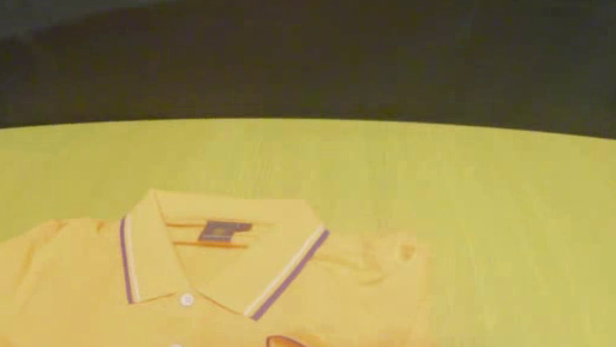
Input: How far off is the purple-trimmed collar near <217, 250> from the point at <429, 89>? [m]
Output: 0.320 m
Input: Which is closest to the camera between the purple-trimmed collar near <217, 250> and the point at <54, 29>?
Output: The purple-trimmed collar near <217, 250>
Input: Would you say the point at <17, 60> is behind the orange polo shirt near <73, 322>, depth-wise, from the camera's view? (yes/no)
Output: Yes
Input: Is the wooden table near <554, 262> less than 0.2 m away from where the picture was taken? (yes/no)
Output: No
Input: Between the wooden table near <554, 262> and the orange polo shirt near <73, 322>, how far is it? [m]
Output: 0.361 m
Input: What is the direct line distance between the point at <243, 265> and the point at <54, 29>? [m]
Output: 0.434 m
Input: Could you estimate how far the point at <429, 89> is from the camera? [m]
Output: 0.432 m
